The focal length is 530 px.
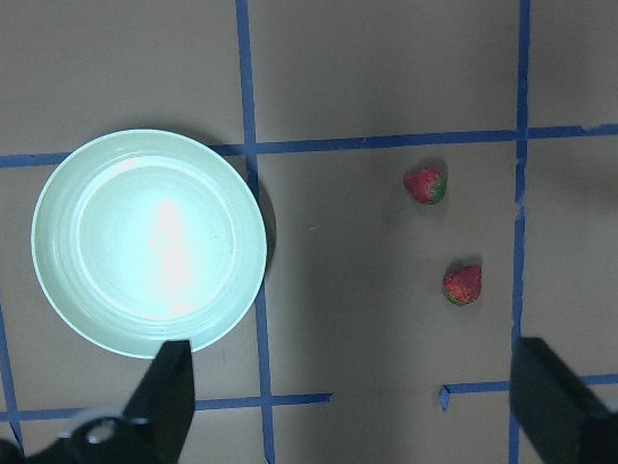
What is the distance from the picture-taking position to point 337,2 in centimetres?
43.6

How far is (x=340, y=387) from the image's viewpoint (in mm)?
504

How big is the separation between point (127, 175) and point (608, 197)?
42.5 centimetres

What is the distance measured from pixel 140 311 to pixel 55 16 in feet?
0.842

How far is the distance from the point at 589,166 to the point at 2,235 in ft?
1.709

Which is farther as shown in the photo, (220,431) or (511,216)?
(220,431)

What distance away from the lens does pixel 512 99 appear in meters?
0.456

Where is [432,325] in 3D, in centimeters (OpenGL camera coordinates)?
(11.5, -8.7, -49.5)

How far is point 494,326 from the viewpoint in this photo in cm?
49.7

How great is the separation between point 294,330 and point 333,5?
0.935 feet

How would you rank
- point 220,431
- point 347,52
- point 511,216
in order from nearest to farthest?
1. point 347,52
2. point 511,216
3. point 220,431

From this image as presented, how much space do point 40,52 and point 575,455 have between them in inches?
18.54

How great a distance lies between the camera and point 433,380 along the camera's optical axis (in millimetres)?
506

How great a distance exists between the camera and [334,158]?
0.461 meters

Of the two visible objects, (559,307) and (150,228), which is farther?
(559,307)

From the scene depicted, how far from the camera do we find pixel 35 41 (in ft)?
1.430

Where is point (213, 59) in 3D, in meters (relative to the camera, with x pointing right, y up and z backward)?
(-0.080, 0.144, -0.442)

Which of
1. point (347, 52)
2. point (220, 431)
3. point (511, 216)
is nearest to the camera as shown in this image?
point (347, 52)

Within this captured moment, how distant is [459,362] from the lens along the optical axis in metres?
0.503

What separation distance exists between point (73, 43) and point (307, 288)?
28.6cm

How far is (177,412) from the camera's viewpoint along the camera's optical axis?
0.426 ft

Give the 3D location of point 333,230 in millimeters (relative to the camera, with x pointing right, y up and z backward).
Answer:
(22, 2, -474)

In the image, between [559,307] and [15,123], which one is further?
[559,307]
